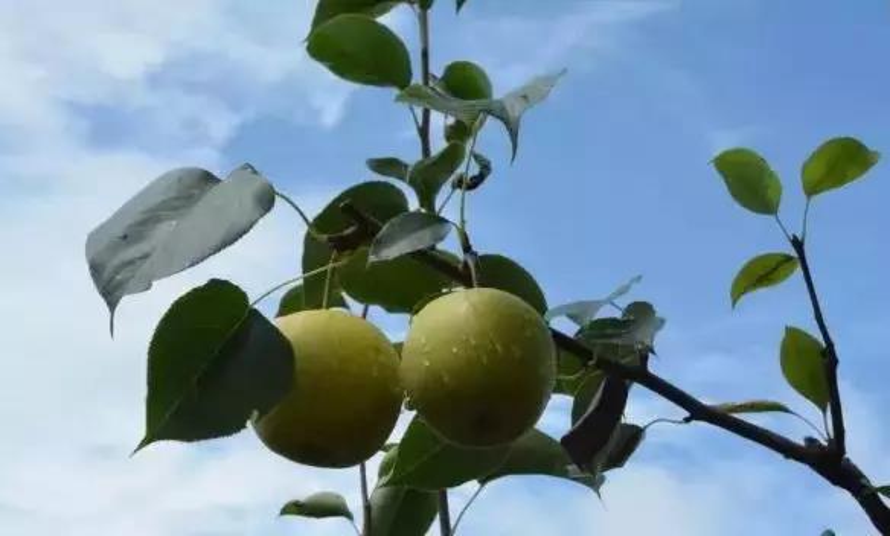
The pear with water droplet at (479,366): how wide? No need to be exact.
77 mm
How far does the pear with water droplet at (479,366) sit from the green leaf at (172,229)? No need to be exact.
168 mm
Find the depth of the pear with water droplet at (479,366). No need to be exact.
1046 mm
